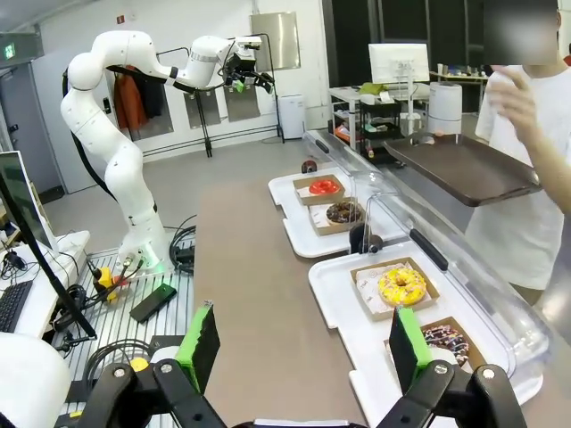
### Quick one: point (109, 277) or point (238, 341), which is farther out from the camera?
point (109, 277)

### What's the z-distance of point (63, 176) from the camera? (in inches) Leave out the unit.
144.1

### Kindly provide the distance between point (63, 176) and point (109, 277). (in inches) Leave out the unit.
145.5

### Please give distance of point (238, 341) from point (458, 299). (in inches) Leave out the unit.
15.9

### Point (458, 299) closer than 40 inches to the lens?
yes

